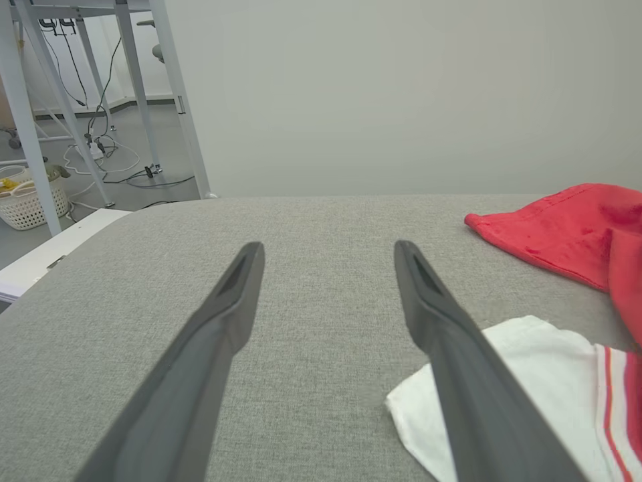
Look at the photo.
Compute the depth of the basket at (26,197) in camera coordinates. 1088 millimetres
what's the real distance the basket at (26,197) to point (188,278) 1209 millimetres
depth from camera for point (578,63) 515 millimetres
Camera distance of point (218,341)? 71 millimetres
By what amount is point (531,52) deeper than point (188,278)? 206 millimetres
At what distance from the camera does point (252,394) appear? 211 millimetres
